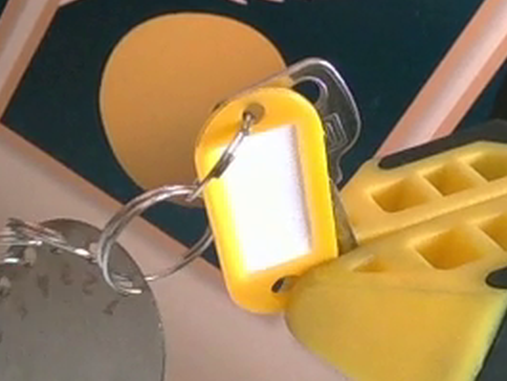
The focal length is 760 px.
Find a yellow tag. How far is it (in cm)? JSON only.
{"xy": [268, 205], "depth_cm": 13.0}
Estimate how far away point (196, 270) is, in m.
0.712
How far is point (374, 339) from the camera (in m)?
0.141
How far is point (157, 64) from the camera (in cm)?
67.6
